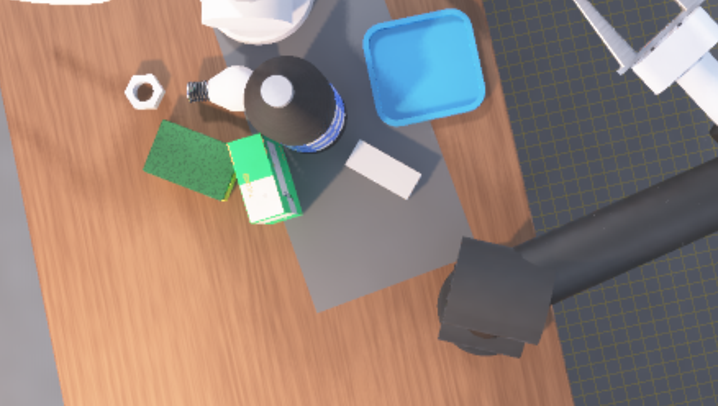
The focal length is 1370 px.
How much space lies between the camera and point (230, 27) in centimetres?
156.9

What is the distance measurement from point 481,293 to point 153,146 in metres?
0.511

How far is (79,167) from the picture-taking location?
1647mm

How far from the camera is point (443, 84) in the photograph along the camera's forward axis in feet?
5.301

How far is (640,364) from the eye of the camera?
7.954ft

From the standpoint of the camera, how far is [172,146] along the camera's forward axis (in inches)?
63.12

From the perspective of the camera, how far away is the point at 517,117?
2448 millimetres

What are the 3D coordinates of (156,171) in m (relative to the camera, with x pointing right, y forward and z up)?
(-0.235, 1.604, 0.037)

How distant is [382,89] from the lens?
162.1 cm

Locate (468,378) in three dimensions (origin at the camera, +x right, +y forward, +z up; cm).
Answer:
(12.7, 161.0, -20.5)

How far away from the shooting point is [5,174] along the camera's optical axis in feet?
7.101
